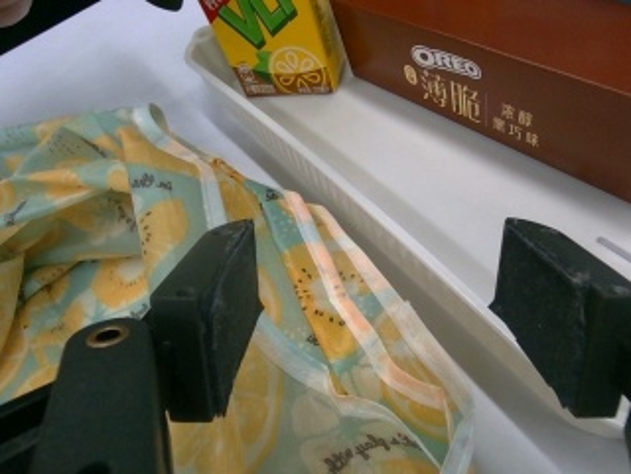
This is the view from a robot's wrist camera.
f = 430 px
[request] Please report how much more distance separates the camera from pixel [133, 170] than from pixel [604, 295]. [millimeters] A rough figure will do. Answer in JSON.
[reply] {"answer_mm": 78}
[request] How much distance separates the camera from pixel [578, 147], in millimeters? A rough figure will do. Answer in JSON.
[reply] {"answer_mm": 172}
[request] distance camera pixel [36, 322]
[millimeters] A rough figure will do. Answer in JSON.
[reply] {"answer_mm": 234}
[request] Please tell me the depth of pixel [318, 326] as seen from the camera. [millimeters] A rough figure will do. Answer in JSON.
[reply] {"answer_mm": 156}
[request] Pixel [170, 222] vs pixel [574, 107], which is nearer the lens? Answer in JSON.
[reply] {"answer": "pixel [170, 222]"}
